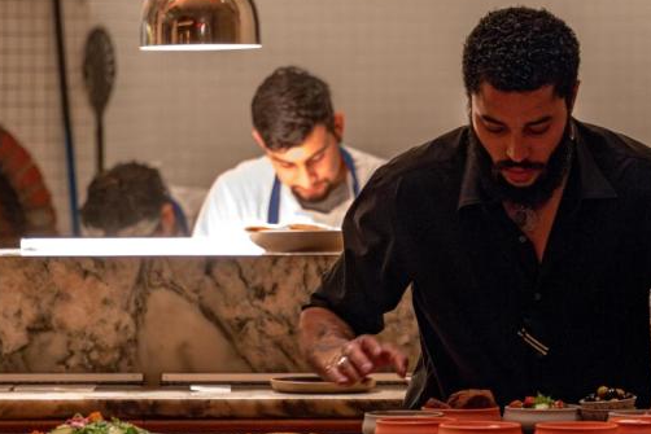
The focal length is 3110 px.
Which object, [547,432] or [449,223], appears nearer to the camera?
[547,432]

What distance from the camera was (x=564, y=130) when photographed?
5565mm

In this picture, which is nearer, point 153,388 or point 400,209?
point 400,209

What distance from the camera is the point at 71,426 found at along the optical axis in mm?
4950

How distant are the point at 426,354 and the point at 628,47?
321 inches

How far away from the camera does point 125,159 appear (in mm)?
13900

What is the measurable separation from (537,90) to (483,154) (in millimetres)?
327

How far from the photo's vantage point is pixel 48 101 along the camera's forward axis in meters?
13.8

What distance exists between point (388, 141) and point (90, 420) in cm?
909

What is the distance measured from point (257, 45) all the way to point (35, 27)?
631 centimetres

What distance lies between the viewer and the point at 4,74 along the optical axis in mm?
13665

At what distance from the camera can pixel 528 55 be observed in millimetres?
5277

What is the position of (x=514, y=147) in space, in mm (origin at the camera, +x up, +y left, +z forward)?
(121, -325, 5350)

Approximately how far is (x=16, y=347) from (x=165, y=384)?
0.45 metres

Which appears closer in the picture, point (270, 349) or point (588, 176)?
point (588, 176)

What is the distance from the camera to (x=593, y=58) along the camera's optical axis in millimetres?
13932

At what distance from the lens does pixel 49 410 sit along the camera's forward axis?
7.07 meters

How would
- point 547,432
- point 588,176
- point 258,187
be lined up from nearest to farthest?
point 547,432 → point 588,176 → point 258,187

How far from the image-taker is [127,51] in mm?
13941

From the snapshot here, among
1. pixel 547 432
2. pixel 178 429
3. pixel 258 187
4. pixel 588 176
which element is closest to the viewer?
pixel 547 432

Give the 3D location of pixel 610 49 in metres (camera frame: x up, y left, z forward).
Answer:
(0.75, -1.28, 13.90)

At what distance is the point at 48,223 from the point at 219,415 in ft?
22.3

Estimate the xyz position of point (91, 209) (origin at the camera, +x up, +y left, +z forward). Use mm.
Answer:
(33, 1006, 13400)
